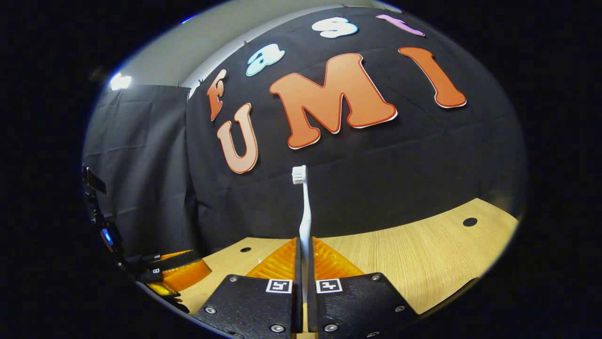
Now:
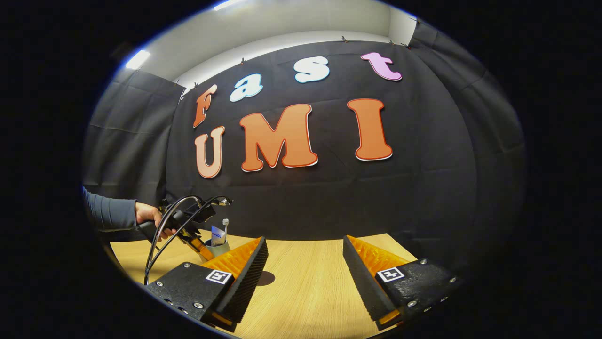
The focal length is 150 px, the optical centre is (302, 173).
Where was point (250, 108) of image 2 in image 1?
[278, 73]
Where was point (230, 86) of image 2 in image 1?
[242, 65]
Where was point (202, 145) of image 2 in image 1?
[227, 134]
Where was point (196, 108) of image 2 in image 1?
[208, 100]
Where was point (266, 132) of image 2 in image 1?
[313, 91]
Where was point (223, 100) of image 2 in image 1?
[239, 79]
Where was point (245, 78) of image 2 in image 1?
[257, 52]
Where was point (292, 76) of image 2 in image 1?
[316, 35]
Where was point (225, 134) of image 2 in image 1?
[253, 111]
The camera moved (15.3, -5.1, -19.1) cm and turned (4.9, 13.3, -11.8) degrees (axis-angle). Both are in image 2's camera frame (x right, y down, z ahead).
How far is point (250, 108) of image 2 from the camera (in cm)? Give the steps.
Match in image 1: (278, 73)
Lens distortion: too large to triangulate
Depth by eye ≈ 67.4 cm
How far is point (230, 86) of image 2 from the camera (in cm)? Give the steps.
Match in image 1: (242, 65)
Lens distortion: too large to triangulate
Depth by eye ≈ 72.5 cm
